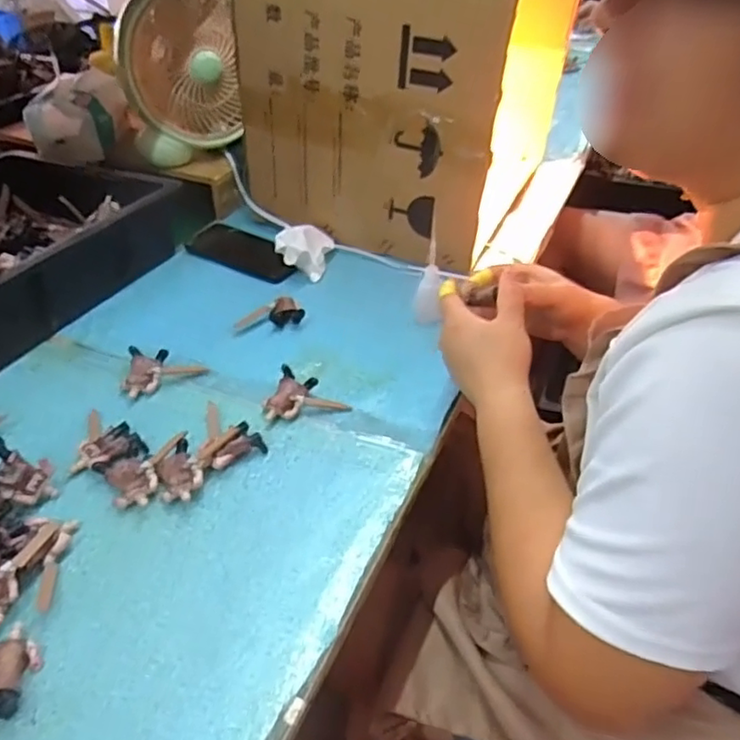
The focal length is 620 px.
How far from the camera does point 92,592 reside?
0.443 m

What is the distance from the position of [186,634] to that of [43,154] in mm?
755

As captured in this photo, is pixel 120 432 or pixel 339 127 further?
pixel 339 127

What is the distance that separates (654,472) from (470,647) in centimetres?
31.0

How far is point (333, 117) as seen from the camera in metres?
0.715

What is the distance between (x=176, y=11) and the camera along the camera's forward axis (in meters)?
0.847

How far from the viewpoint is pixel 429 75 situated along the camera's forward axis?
0.644 m

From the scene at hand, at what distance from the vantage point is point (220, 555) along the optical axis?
0.469m

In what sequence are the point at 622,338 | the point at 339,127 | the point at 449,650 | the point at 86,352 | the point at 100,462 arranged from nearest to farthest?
the point at 622,338, the point at 100,462, the point at 449,650, the point at 86,352, the point at 339,127

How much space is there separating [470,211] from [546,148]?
16.66 inches

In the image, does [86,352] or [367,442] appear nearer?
[367,442]

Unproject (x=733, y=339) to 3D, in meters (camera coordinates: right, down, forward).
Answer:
(0.179, -0.015, 0.306)

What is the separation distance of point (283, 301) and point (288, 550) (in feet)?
1.029

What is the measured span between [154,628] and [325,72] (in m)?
0.579

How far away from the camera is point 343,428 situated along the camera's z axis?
573 mm

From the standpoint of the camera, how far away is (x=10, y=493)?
0.484 m

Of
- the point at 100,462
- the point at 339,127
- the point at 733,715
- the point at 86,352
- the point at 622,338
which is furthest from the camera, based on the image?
the point at 339,127

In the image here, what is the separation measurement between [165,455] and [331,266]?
35.3 centimetres

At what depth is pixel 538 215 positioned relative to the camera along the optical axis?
0.890m

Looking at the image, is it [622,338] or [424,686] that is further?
[424,686]

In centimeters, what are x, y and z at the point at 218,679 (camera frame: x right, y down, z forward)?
(-9.7, 19.7, 39.7)

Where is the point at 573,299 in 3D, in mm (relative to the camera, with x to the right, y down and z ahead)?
(188, -66, 576)

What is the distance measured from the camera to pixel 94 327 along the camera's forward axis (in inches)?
26.89
